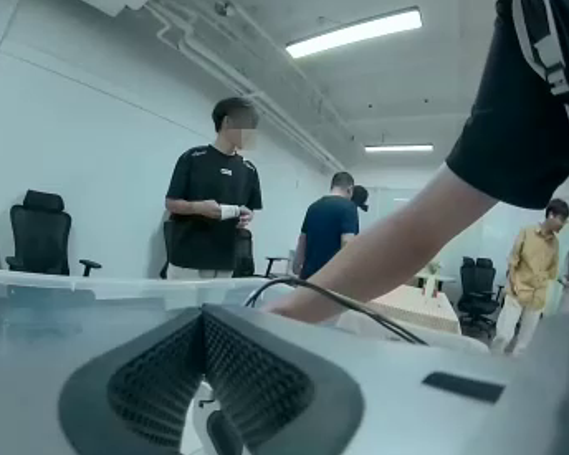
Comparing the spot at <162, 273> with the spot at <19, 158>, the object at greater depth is the spot at <162, 273>.
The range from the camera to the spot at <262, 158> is 4.02 meters.
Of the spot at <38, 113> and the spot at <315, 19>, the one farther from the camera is the spot at <315, 19>.
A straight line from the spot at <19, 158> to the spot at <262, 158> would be 3.39 meters long.
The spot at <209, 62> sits 2.23 meters from the camera.
